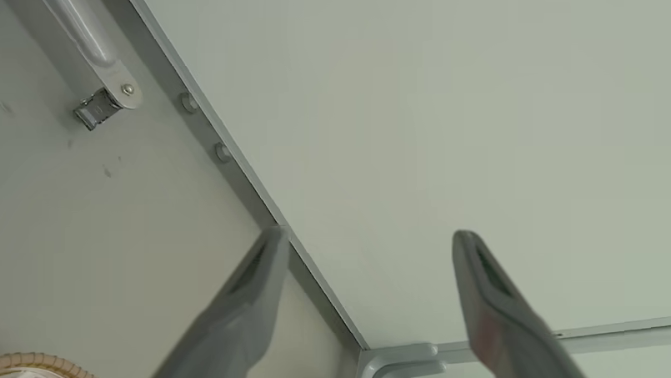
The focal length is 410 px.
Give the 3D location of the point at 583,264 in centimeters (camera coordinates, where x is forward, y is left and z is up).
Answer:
(66.7, -43.0, -12.8)

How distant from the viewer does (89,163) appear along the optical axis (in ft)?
1.814

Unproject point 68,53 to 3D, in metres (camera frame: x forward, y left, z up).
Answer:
(0.563, 0.350, 0.178)

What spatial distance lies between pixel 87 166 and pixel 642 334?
3.253 ft

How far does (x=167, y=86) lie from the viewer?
2.336ft

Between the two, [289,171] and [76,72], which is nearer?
[76,72]

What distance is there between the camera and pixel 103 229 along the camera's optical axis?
21.38 inches

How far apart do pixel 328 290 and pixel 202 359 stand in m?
0.808

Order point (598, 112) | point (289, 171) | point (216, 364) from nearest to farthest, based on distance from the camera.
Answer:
1. point (216, 364)
2. point (598, 112)
3. point (289, 171)

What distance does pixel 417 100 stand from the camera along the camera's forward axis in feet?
1.906

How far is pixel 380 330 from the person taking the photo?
0.894 meters

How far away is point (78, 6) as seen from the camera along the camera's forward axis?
0.488 meters

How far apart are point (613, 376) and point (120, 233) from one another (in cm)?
96.6

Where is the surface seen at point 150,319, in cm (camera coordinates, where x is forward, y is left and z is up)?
(56.4, 25.4, -18.0)

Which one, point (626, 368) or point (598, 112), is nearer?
point (598, 112)

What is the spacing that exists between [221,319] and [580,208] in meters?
0.666

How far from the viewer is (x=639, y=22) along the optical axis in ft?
1.480

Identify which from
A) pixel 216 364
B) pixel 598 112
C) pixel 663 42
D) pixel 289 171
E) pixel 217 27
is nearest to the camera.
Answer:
pixel 216 364

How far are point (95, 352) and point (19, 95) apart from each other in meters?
0.317

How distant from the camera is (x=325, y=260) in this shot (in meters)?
0.809

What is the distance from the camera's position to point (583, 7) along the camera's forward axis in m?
0.460

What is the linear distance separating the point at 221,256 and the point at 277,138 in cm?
23.0

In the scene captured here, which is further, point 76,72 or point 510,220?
point 510,220
